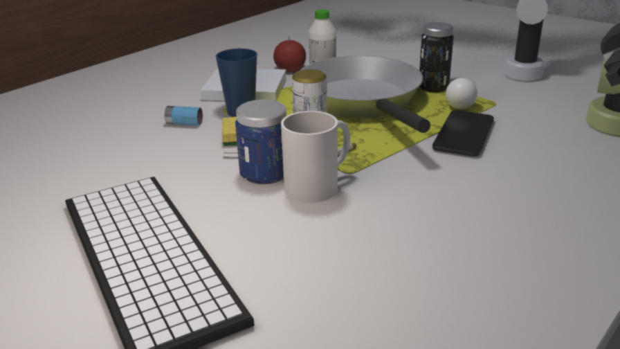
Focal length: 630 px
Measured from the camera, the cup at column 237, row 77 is 109.9 cm away.
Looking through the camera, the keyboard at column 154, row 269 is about 73.3 cm away.
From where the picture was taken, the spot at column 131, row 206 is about 85.8 cm away.
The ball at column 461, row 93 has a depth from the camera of 111.8 cm.
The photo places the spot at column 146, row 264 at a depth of 74.1 cm.
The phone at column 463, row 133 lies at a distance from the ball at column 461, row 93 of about 10.5 cm.
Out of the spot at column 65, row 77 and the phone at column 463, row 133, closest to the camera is the phone at column 463, row 133.
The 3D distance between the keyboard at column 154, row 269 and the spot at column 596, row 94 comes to 91.5 cm.
